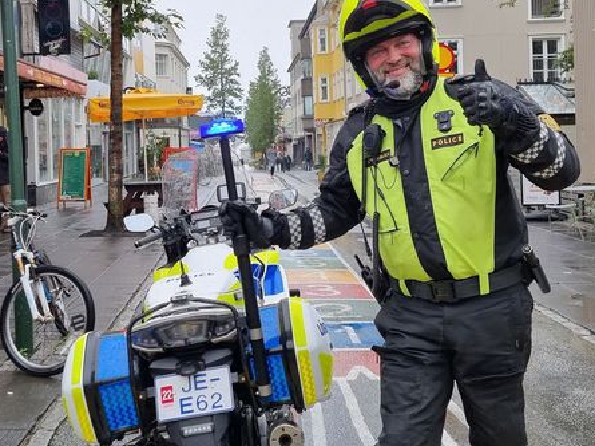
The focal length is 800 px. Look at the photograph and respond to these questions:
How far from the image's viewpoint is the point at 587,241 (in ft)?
41.6

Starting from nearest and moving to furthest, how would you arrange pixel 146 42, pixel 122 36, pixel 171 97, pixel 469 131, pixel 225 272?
1. pixel 469 131
2. pixel 225 272
3. pixel 122 36
4. pixel 171 97
5. pixel 146 42

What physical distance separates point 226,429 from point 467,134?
1253mm

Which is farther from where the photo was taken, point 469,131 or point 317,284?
point 317,284

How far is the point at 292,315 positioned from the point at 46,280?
3617 millimetres

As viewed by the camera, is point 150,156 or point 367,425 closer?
point 367,425

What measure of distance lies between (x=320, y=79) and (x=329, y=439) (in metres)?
55.9

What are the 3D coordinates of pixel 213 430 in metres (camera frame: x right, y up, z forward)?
(-0.28, -0.68, 2.66)

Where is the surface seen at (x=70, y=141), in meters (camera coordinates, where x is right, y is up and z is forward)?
(-8.31, 2.97, 28.56)

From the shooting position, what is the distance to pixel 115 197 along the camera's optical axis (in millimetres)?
14545

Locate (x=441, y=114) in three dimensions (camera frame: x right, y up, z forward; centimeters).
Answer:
(47, 36, 263)

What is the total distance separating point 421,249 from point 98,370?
1.18 meters

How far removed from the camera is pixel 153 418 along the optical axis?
9.34 ft

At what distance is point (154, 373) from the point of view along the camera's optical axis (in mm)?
2760

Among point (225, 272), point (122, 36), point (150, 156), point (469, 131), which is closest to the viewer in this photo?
point (469, 131)

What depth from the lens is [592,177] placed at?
1491cm

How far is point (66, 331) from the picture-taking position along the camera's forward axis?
6105mm

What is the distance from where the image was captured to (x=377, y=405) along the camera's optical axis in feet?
16.6

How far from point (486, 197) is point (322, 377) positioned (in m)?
0.87

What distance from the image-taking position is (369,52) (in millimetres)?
2842

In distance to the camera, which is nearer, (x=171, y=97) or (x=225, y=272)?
(x=225, y=272)

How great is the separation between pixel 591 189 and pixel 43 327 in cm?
969

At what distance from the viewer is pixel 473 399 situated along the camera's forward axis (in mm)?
2636
